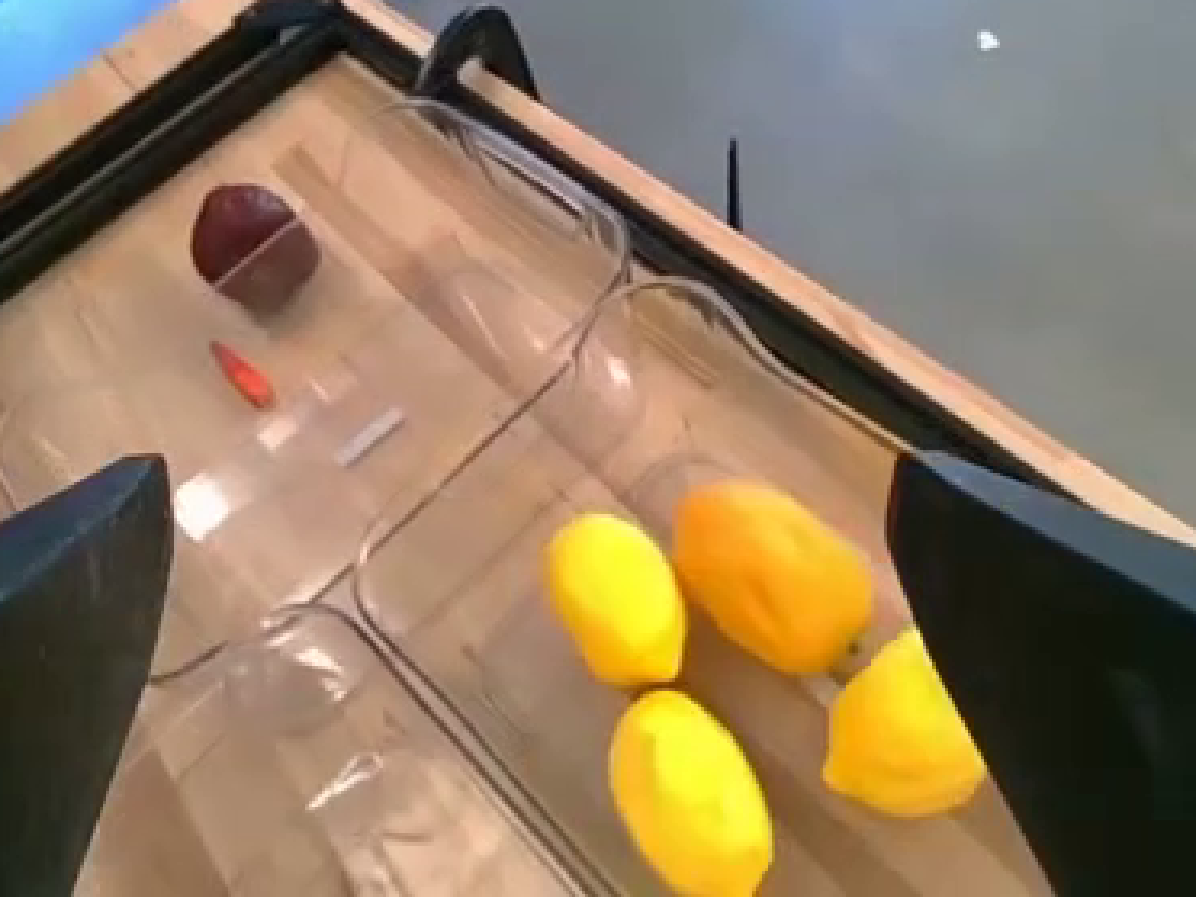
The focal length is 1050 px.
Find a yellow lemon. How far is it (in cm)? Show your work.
Pixel: (901, 766)
Endpoints: (856, 680), (926, 814)
Apparent size = √((926 - 856)² + (814 - 680)²) = 151 px
Physical size ≈ 4.7 cm
Depth = focal length · physical size / apparent size = 1050 · 4.7 / 151 = 32.7 cm
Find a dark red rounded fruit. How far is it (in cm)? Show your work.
Pixel: (252, 239)
Endpoints: (205, 200), (296, 291)
Apparent size = √((296 - 205)² + (291 - 200)²) = 129 px
Physical size ≈ 7.0 cm
Depth = focal length · physical size / apparent size = 1050 · 7.0 / 129 = 57.0 cm
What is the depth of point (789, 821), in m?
0.370
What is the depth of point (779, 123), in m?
1.750
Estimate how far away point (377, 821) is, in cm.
41.3
